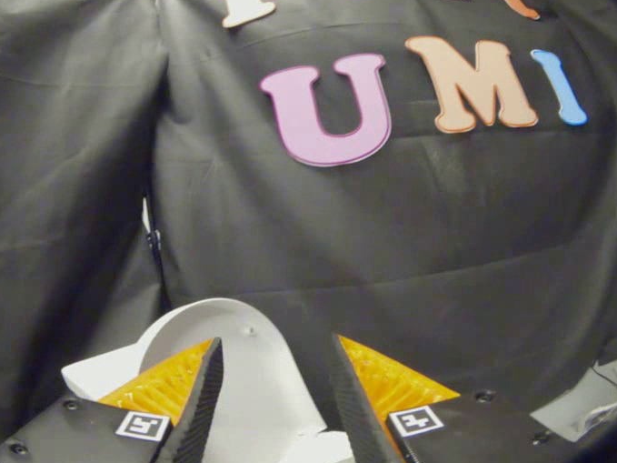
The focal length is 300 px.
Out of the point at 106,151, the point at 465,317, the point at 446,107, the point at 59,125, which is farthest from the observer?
the point at 465,317

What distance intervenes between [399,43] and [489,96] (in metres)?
0.270

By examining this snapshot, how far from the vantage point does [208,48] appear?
2.159 feet

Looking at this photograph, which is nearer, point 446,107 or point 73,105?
point 73,105

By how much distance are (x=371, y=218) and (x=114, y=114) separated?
64.3cm

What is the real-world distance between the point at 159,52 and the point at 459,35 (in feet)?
2.740

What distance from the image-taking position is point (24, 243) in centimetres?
32.7

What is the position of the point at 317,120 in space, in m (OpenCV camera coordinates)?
(0.025, -0.294, 0.647)

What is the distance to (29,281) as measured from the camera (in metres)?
0.329

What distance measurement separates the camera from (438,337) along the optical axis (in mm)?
669

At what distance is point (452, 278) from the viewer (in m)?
0.658

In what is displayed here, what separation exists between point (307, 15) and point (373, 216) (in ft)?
2.100

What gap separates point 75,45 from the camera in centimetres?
39.6

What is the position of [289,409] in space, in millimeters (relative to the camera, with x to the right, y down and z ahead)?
(-28, 400, 484)

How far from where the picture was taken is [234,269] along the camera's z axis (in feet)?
2.257

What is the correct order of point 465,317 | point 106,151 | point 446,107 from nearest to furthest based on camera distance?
point 106,151 → point 446,107 → point 465,317

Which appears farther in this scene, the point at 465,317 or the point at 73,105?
the point at 465,317

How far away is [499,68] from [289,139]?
62.4 centimetres

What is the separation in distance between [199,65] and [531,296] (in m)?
1.176

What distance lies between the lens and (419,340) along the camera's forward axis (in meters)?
0.674

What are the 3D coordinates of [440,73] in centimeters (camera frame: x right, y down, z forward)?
(32.9, -42.9, 57.1)

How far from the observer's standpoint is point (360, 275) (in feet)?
2.216
